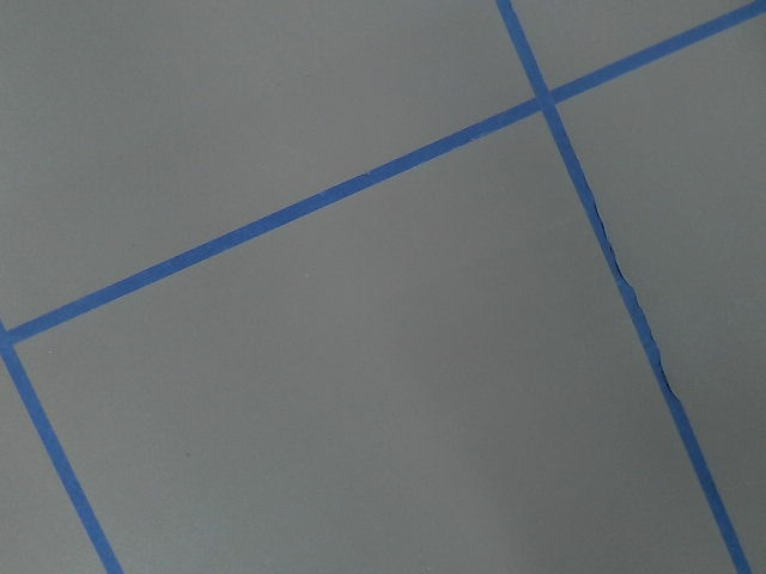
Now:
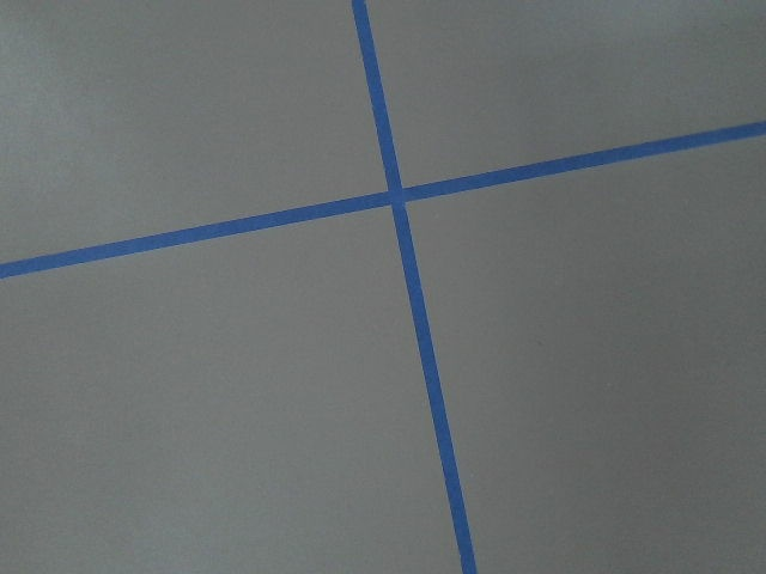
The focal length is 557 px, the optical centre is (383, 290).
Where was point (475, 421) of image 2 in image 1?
[145, 542]
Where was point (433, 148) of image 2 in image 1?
[31, 280]
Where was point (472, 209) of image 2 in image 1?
[88, 334]
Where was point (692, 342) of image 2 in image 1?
[345, 413]
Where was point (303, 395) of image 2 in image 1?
out of view
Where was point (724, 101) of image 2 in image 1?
[325, 158]
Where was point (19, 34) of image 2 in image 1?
out of view
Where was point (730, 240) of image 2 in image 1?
[362, 302]
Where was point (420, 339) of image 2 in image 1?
[68, 476]
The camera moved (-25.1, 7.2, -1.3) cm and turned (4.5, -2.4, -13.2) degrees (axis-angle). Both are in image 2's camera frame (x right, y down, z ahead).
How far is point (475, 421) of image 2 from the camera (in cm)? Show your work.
In image 1: (145, 542)
Lens distortion: small
With the camera's turn undone = (145, 542) rotated by (-4.5, 2.4, 13.2) degrees = (107, 530)
Parallax in x = 107 - 475 = -368 px
Pixels from centre = 107 - 383 = -276 px
Depth = (focal length * move right - pixels from centre * move ahead) / parallax = (557 * (-25.1) - (-276) * (-1.3)) / (-368) = (-13980.7 - 358.8) / (-368) = -14339.5 / (-368) = 39.0 cm
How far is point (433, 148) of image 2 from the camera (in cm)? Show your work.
In image 1: (31, 280)
Lens distortion: small
With the camera's turn undone = (31, 280) rotated by (-4.5, 2.4, 13.2) degrees = (70, 248)
Parallax in x = 70 - 433 = -363 px
Pixels from centre = 70 - 383 = -313 px
Depth = (focal length * move right - pixels from centre * move ahead) / parallax = (557 * (-25.1) - (-313) * (-1.3)) / (-363) = (-13980.7 - 406.9) / (-363) = -14387.6 / (-363) = 39.6 cm
